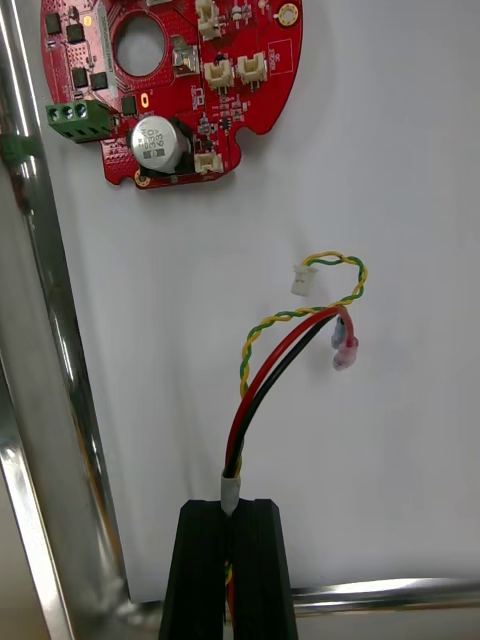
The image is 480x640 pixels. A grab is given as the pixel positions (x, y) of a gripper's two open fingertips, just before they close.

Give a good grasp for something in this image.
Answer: [[311, 268], [311, 366]]

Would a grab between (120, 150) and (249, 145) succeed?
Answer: Yes

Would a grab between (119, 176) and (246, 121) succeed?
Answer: Yes

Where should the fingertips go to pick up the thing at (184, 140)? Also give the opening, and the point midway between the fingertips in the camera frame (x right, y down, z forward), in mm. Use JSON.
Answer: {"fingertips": [[181, 81], [183, 207]], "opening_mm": 40, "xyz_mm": [-16, -59, 133]}

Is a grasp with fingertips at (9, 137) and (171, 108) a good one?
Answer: No

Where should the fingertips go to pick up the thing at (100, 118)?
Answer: [[75, 75], [97, 169]]

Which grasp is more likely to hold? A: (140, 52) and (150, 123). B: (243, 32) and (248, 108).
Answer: B

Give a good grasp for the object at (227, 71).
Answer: [[230, 23], [243, 122]]

